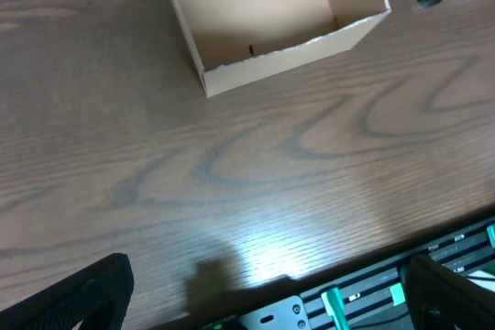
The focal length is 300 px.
L/R offset from the jaws to the box at column 255, row 38:
1.3 centimetres left.
Up or down in image to aim the jaws at the box at column 255, row 38:
Up.
camera-to-box at column 255, row 38 distance:
36.2 centimetres.
